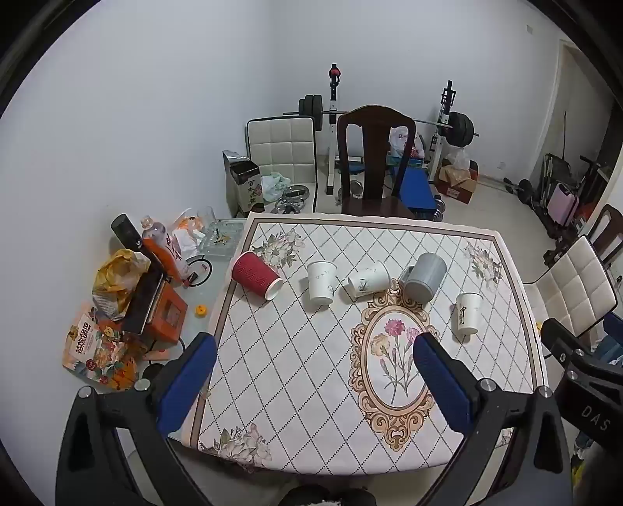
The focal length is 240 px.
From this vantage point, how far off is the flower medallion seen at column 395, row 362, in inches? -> 18.9 inches.
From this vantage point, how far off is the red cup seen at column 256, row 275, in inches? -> 22.1 inches.
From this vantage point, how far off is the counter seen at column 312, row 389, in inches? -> 17.9 inches.
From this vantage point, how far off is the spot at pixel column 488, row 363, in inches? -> 17.5 inches.
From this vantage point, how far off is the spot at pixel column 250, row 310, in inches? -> 22.9 inches.
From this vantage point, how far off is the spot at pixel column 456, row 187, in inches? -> 77.2 inches.
